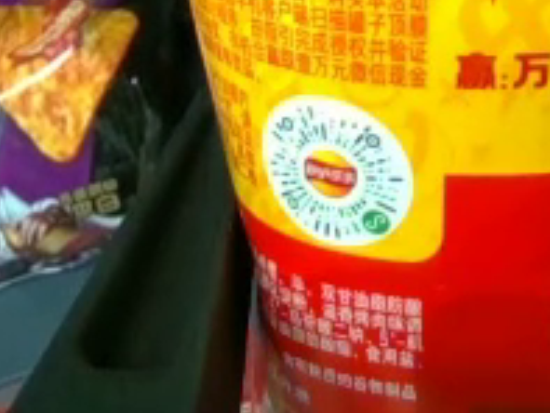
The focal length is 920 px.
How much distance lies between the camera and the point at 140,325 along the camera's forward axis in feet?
0.287

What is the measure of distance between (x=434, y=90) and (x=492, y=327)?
25 millimetres

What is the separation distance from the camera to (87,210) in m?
0.392

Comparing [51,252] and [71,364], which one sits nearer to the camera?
[71,364]

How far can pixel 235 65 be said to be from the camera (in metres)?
0.080

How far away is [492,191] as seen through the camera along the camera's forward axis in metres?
0.075

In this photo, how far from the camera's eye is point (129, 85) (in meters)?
0.379

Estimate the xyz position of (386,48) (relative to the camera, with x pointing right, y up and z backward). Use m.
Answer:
(0.009, 0.012, -0.069)

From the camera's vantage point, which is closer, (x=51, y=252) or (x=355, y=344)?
(x=355, y=344)

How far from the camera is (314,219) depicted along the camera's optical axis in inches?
3.27

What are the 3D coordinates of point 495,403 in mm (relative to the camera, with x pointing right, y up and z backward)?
(22, -19, -89)

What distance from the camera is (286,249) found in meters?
0.088

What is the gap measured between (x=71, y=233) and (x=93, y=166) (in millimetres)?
33

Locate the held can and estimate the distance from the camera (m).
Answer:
[462,34], 0.067 m

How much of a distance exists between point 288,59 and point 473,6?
1.6 centimetres

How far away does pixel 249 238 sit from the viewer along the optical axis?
9.7 cm

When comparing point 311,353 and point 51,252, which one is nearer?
point 311,353
